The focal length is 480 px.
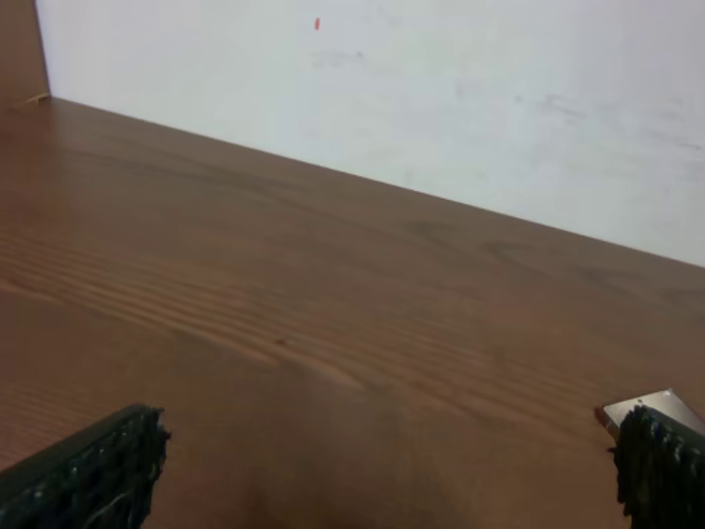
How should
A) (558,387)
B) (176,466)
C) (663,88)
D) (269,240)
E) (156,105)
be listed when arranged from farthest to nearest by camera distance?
(156,105), (663,88), (269,240), (558,387), (176,466)

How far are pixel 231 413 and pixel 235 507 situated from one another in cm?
5.9

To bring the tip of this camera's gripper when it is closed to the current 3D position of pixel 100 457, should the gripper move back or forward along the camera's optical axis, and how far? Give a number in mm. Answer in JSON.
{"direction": "back", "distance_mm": 19}

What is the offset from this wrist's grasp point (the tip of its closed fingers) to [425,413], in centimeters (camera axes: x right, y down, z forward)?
(4.1, 6.4, 21.5)

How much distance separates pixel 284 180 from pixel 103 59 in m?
0.29

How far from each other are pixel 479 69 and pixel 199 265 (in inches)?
14.43

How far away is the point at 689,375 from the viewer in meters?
0.38

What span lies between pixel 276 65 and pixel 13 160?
0.29 metres

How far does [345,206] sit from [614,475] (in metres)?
0.37

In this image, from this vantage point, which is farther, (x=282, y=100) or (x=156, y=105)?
(x=156, y=105)

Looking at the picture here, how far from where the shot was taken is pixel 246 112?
0.62 m

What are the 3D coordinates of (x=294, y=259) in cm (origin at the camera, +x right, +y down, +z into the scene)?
(-5.1, -0.5, 43.8)

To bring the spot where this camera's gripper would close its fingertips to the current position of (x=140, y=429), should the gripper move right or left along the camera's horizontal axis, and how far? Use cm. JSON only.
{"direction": "left", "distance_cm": 4.5}

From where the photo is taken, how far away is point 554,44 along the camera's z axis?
493mm

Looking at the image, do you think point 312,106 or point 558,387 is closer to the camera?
point 558,387

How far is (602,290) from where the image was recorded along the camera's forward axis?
482 mm

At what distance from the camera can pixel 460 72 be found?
20.89 inches

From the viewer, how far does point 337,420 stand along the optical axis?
29.6 centimetres

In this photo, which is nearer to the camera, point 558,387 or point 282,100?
point 558,387

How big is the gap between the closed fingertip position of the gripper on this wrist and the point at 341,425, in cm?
20.9

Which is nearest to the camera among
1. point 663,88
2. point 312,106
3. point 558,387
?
point 558,387

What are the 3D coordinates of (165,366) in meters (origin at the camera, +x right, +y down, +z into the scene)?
(-0.118, 0.065, 0.313)

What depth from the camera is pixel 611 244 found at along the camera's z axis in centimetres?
58.3

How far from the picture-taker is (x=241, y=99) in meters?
0.61

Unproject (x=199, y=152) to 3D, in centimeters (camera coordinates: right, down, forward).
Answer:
(-18.6, -13.7, 60.0)

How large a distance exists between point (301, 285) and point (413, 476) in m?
0.19

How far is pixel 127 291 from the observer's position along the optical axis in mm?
367
